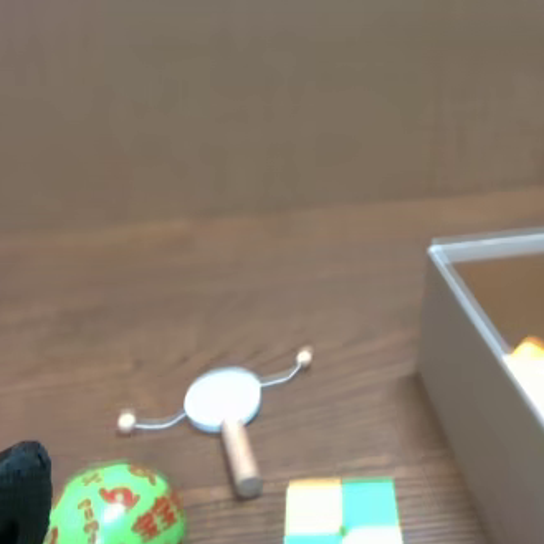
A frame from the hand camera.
Making a two-panel strip of the puzzle cube @ (343, 541) and the green ball arranged as they are in the photo, which panel goes on the left, the puzzle cube @ (343, 541) or the green ball?
The green ball.
Would at least one of these be false in the camera view: 'the green ball is right of the gripper', 'the gripper is left of the green ball'?
Yes.
